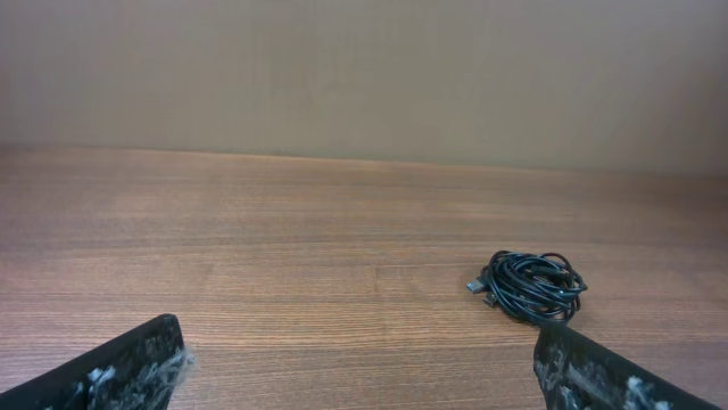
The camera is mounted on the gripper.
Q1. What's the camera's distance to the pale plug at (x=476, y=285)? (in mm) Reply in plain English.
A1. Relative to the camera, the pale plug at (x=476, y=285) sits at a depth of 372 mm.

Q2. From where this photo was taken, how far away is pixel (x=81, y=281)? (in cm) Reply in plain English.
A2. The camera sees pixel (x=81, y=281) at a depth of 32.8 cm.

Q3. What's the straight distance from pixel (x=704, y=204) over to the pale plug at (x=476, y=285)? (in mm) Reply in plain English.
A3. The direct distance between pixel (x=704, y=204) and the pale plug at (x=476, y=285) works out to 525 mm.

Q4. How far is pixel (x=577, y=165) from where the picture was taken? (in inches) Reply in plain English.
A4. From the lens, pixel (x=577, y=165) is about 27.2 in away.

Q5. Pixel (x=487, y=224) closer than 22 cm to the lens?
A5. No.

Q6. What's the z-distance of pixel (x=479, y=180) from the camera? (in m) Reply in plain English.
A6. Measured from the camera, pixel (x=479, y=180) is 0.603 m away.

